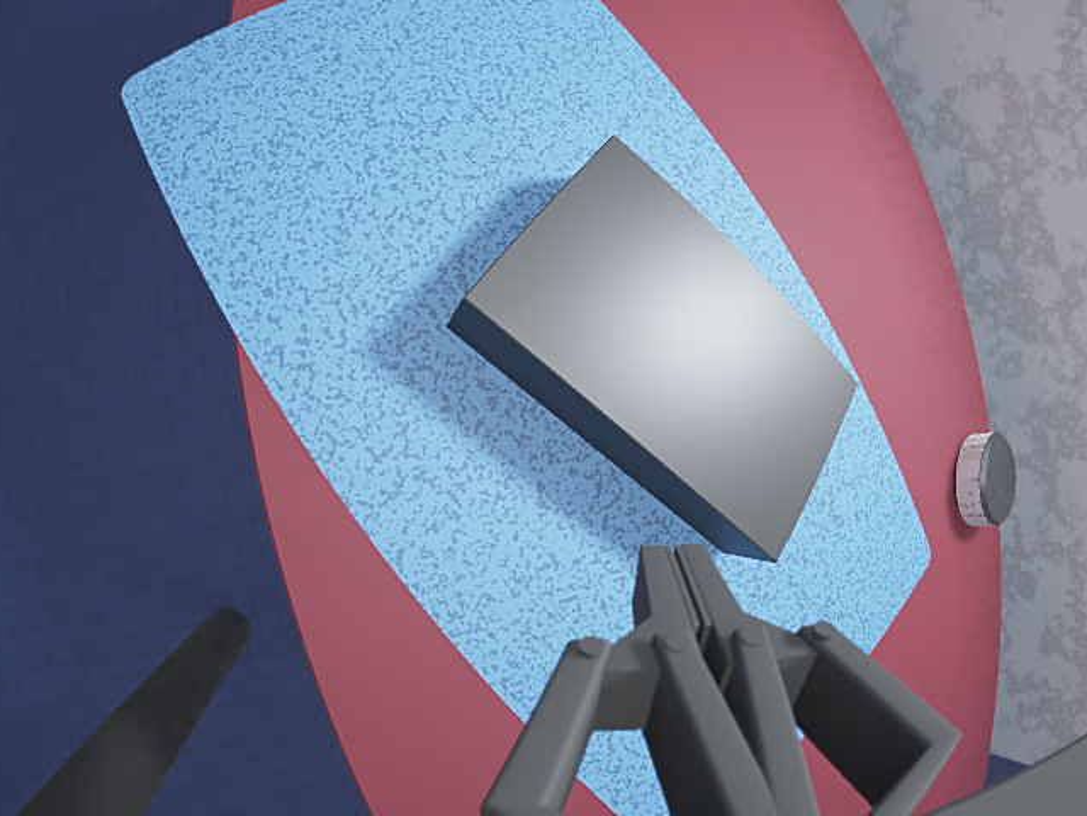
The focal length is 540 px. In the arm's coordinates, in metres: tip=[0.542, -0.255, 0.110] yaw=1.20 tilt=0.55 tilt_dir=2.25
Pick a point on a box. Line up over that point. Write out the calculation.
Box: at (664, 352)
Where the gripper would land: (510, 522)
Gap right in the picture ~ 0.056 m
Gap up in the picture ~ 0.079 m
Picture right, in the arm's axes = (cos(yaw), sin(yaw)) = (cos(1.20), sin(1.20)) = (0.362, 0.932)
Picture up, in the arm's axes = (-sin(yaw), cos(yaw)) = (-0.932, 0.362)
Move = gap right * picture right + gap up * picture up = 0.056 * (0.362, 0.932) + 0.079 * (-0.932, 0.362) = (-0.053, 0.081) m
Goal = tip + move = (0.542, -0.255) + (-0.053, 0.081) = (0.489, -0.174) m
Distance to move = sqrt((-0.053)**2 + 0.081**2) = 0.097 m
Lined up before moving (within 0.02 m)? 0.097 >= 0.02, so no
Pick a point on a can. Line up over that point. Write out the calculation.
Can: at (984, 480)
Where the gripper would land: (510, 522)
Gap right in the picture ~ 0.397 m
Gap up in the picture ~ 0.014 m
Picture right, in the arm's axes = (cos(yaw), sin(yaw)) = (cos(1.20), sin(1.20)) = (0.362, 0.932)
Picture up, in the arm's axes = (-sin(yaw), cos(yaw)) = (-0.932, 0.362)
Move = gap right * picture right + gap up * picture up = 0.397 * (0.362, 0.932) + 0.014 * (-0.932, 0.362) = (0.131, 0.375) m
Goal = tip + move = (0.542, -0.255) + (0.131, 0.375) = (0.673, 0.120) m
Distance to move = sqrt(0.131**2 + 0.375**2) = 0.397 m
Lined up before moving (within 0.02 m)? 0.397 >= 0.02, so no
